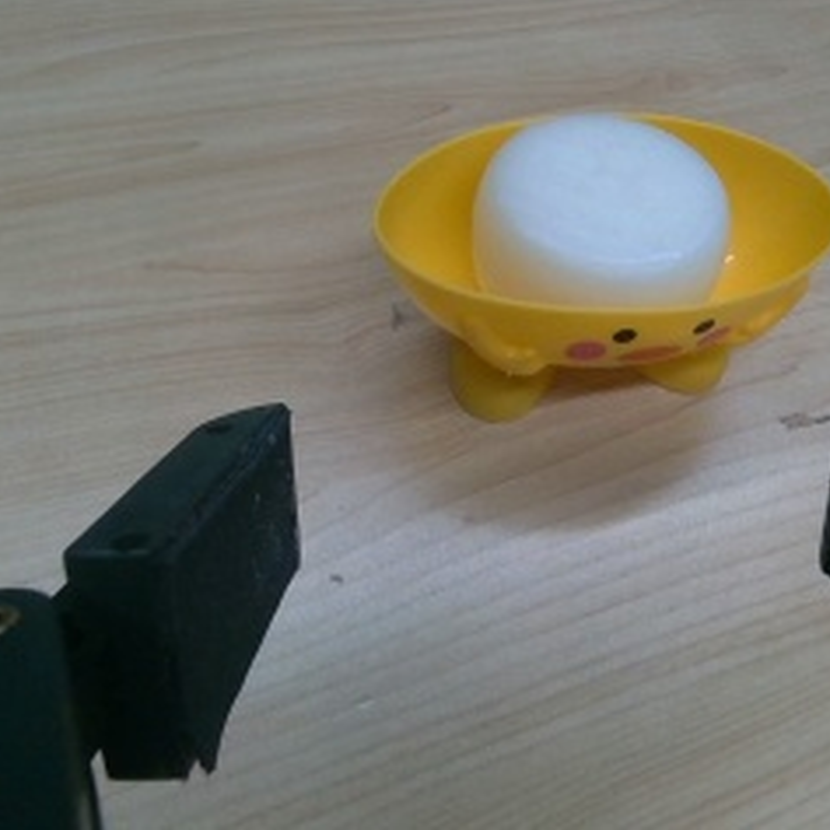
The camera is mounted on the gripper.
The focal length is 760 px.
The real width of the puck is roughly 6.3 centimeters.
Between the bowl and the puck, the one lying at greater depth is the bowl.
